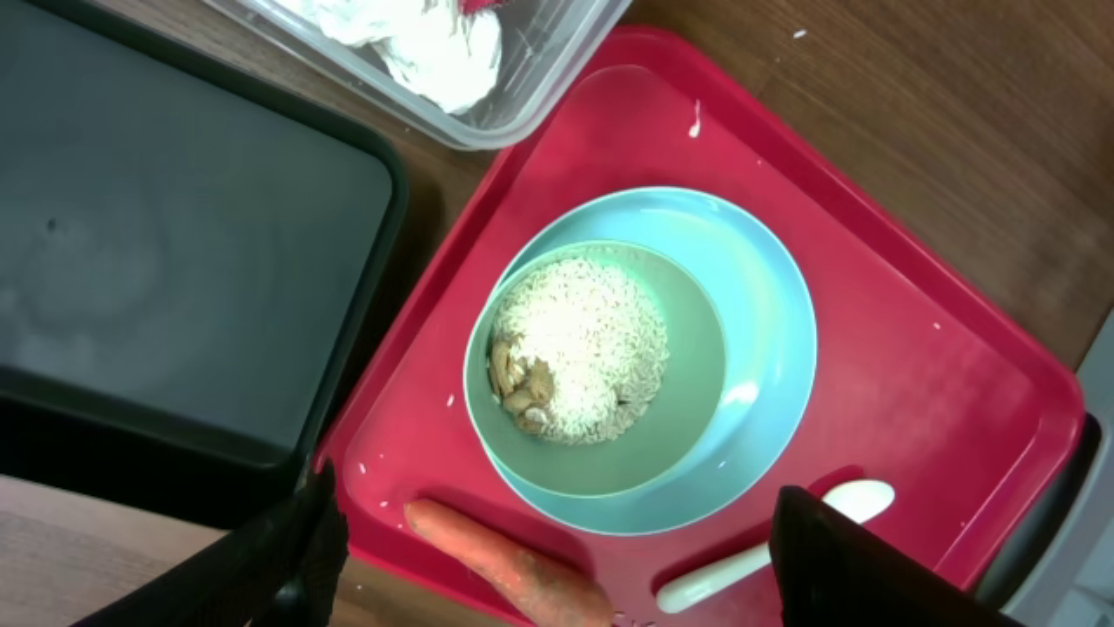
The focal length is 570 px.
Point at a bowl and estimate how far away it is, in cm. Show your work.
Pixel: (610, 469)
Edges: (595, 242), (595, 497)
Size in the image = 497 - 242 = 255 px
Physical size ~ 12.4 cm
Distance = focal length * physical size / size in the image = 570 * 12.4 / 255 = 27.7 cm
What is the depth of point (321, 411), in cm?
27.7
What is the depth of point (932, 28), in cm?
29.7
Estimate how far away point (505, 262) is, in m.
0.28
